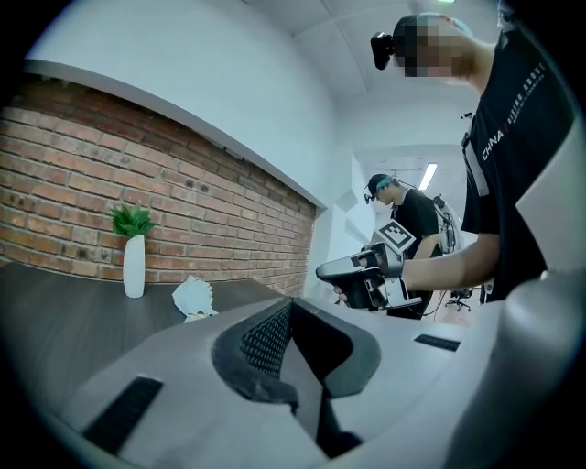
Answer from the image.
Q1. Can you tell how far point (351, 264) is from the camera (inches)? Tell me briefly.
A1. The depth is 8.3 inches.

Q2. Compute the depth of point (341, 187) in camera coordinates. [inches] Tell me briefly.
A2. That's 51.2 inches.

Q3. Please report the distance between the lens and point (230, 288). [inches] Tell me briefly.
A3. Looks like 23.9 inches.

Q4. Point (395, 157) further away than point (278, 155)? (Y/N)
A4. Y

